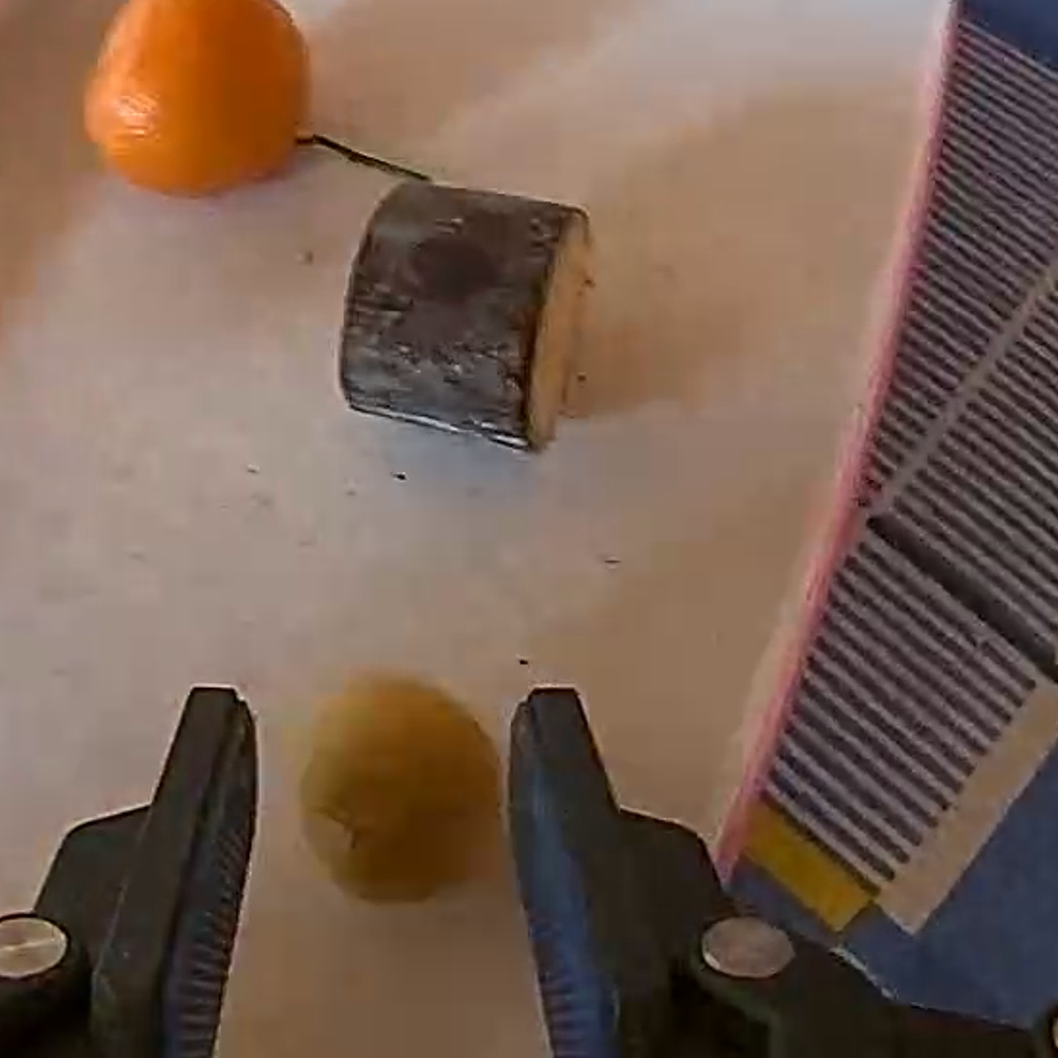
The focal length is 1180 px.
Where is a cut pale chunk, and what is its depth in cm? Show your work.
Position in the image: (463, 302)
Endpoints: (442, 428), (484, 192)
Size in pixels = sqrt((484 - 442)**2 + (428 - 192)**2) = 240 px
Actual size ~ 3.3 cm
Depth = focal length * actual size / size in pixels = 1180 * 3.3 / 240 = 16.2 cm
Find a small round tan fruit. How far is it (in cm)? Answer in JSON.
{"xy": [400, 788], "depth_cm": 14.2}
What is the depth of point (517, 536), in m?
0.172
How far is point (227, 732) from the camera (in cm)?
10.9
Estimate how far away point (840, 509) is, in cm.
13.5
